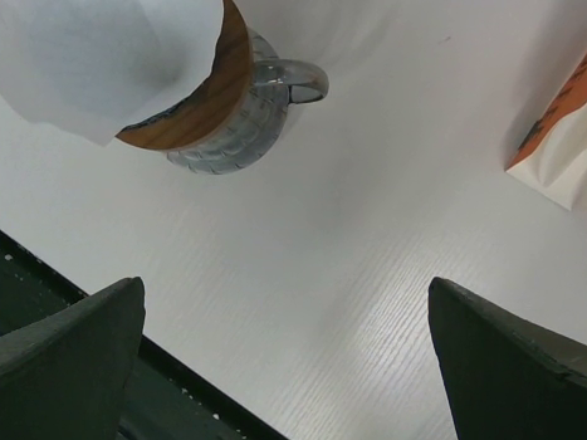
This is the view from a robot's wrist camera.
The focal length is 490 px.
distance camera the coffee filter at (96, 29)
Round it. Tell me briefly.
Somewhere near 10 inches.
Tell me how far into the scene the spot at (384, 89) sits, measured from the camera. Round it. Answer in a sentence.
It's roughly 14 inches from the lens.
the depth at the spot at (543, 238)? Round it. Tell me briefly.
About 14 inches from the camera.
So how far away from us is the spot at (145, 361) in this picture? Round it. Answer in a sentence.
It's roughly 15 inches from the lens.
Camera-to-spot at (170, 381) range? Round it. Tell me briefly.
15 inches, roughly.
If I'm looking through this camera, how far away is the spot at (431, 265)? Round it. Tell me briefly.
Estimated at 14 inches.
I need the actual distance from the coffee filter at (96, 29) to the spot at (145, 361), not the on-screen one. Round it. Answer in a sentence.
It comes to 10 inches.
Tell me if the spot at (414, 419) is nearer to the camera than 20 inches.
Yes
